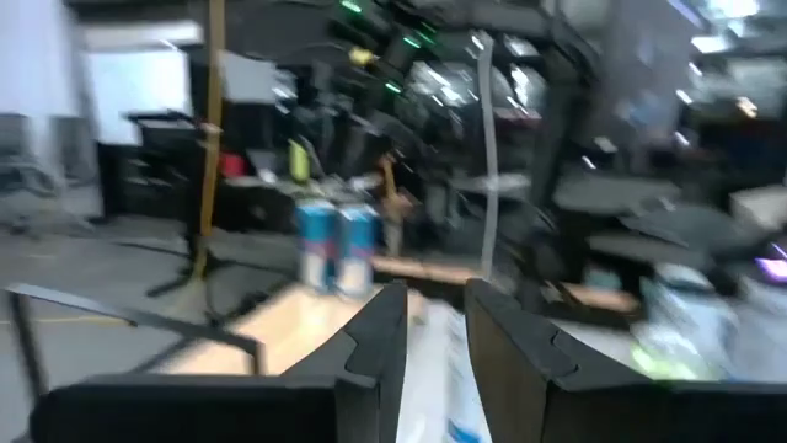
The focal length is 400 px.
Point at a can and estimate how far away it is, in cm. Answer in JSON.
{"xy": [317, 209], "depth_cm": 56.8}
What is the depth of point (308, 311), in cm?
54.3
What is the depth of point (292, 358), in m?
0.432
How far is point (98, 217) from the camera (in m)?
3.810
